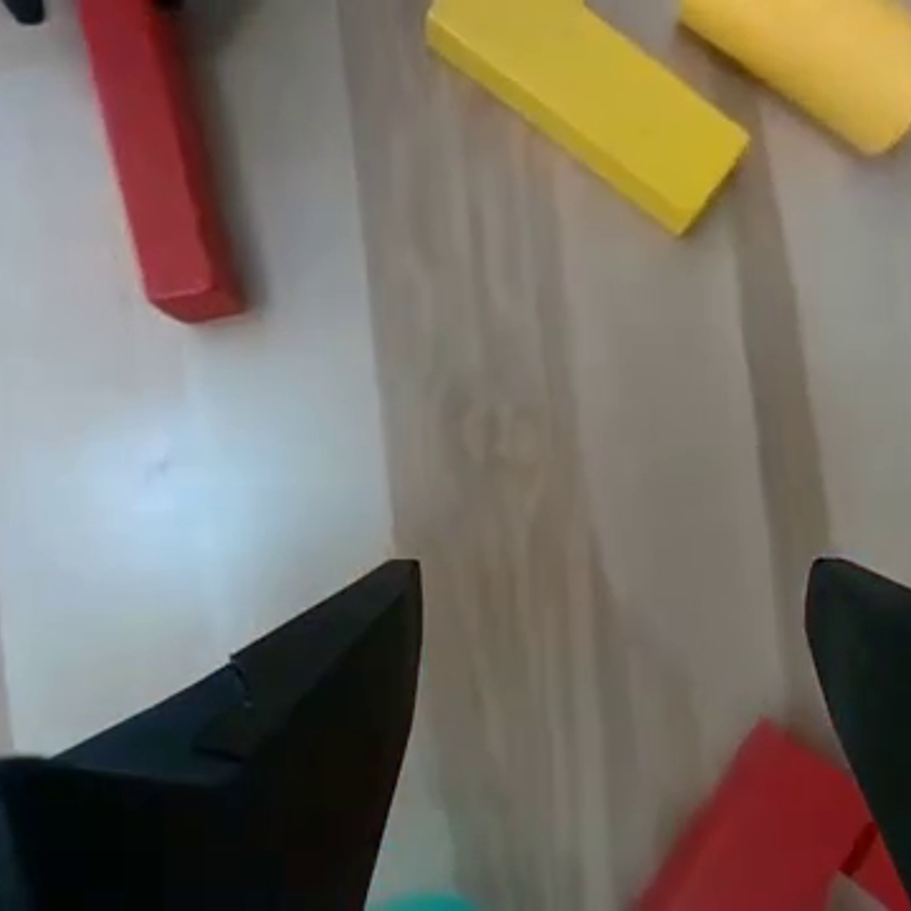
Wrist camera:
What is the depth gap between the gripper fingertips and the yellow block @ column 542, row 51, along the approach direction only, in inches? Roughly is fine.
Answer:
About 4 inches.
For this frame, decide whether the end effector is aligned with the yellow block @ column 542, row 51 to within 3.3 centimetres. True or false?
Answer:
False.
